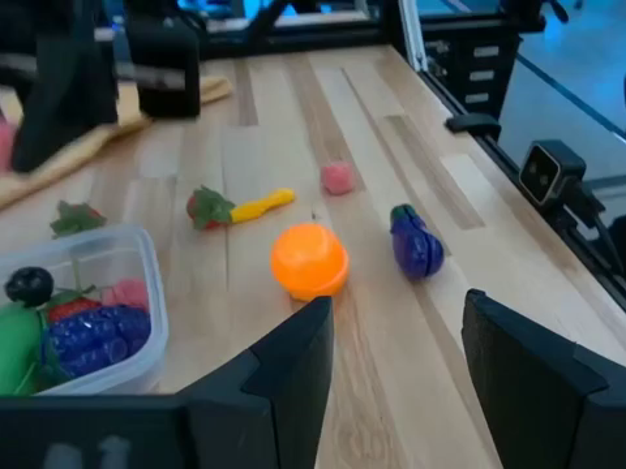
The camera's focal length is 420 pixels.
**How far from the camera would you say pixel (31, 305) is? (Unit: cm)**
I'd estimate 27.8 centimetres.

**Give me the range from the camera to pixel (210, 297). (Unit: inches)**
12.6 inches or so.

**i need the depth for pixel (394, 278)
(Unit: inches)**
The camera is 12.6 inches from pixel (394, 278).

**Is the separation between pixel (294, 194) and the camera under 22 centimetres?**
no

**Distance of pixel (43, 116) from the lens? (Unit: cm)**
It's roughly 22.5 centimetres from the lens.

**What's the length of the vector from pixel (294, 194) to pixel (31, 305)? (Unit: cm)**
Estimated: 21.0 centimetres.

